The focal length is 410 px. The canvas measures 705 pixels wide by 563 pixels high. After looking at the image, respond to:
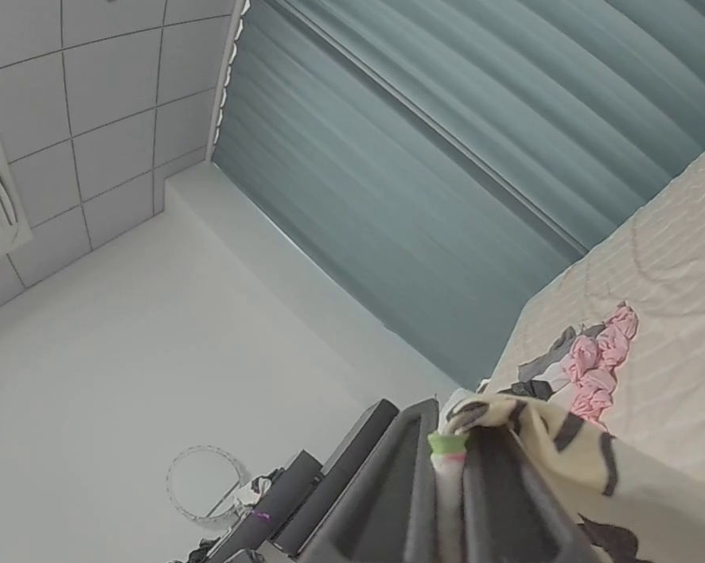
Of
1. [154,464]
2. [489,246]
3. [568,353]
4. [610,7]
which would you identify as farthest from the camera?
[154,464]

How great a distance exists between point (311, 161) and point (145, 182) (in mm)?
1404

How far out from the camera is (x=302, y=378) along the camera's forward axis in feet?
10.560

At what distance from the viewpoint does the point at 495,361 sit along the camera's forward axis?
2775 mm

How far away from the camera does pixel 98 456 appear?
2.527m

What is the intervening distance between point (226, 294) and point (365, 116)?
6.142 ft

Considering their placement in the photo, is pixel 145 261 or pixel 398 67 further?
pixel 145 261

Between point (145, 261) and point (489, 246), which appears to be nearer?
point (489, 246)

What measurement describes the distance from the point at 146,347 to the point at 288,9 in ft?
8.171

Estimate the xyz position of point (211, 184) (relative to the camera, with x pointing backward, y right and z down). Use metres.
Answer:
(-3.369, -1.197, -0.770)

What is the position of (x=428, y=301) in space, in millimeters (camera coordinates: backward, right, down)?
(-2800, 510, 145)

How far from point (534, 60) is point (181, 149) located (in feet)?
8.828

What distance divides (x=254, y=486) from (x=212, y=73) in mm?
2734

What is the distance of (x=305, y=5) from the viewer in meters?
2.037

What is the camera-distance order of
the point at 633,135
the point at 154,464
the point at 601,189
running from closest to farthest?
the point at 633,135, the point at 601,189, the point at 154,464

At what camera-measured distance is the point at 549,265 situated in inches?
79.97

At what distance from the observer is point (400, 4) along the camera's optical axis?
1.701 m

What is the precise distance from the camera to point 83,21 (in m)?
1.649

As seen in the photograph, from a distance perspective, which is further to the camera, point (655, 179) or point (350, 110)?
point (350, 110)

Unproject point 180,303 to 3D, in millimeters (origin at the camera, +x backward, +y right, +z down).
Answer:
(-3210, -1337, 198)

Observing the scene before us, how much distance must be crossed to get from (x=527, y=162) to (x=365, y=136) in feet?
3.195

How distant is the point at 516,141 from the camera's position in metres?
1.759

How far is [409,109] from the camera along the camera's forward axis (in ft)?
6.623
